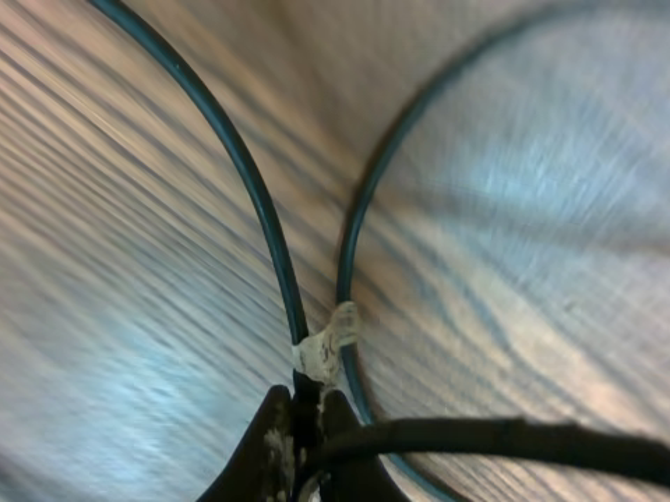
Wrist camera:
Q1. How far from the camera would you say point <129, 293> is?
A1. 11.4 cm

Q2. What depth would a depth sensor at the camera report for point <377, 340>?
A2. 11.5 cm

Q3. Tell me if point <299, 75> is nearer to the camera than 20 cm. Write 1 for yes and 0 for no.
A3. 1

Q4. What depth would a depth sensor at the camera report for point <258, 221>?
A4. 10.8 cm

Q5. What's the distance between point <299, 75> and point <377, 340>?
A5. 6.6 cm

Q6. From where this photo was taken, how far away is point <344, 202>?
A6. 10.6 cm

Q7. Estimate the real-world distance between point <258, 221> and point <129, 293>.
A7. 3.9 cm

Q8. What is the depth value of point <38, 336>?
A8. 11.8 cm

